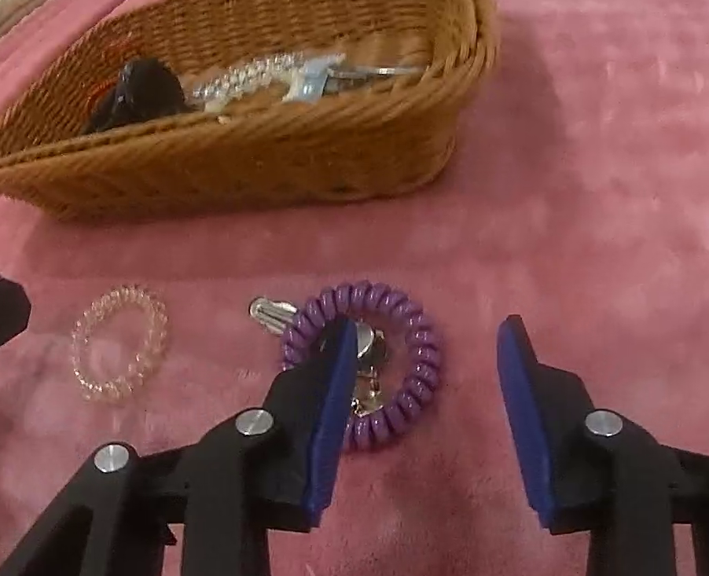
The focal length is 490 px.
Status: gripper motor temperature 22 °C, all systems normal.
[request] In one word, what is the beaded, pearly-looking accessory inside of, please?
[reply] Basket
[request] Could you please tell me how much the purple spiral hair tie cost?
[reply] Can't tell from the photo.
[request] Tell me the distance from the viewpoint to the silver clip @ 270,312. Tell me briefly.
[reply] Approximately 6.8 inches.
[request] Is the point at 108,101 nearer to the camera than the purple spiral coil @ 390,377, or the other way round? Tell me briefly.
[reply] Should be the purple spiral coil @ 390,377.
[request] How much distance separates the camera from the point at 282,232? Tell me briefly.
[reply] Maybe 7.7 inches.
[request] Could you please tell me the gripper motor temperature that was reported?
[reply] 22 °C
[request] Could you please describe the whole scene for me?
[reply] A black gripper with blue-lined fingers is held over a soft pink fabric surface. On the fabric are a purple spiral hair tie, a clear spiral band and a silver clip. A brown woven basket holding several small accessories sits at the back.
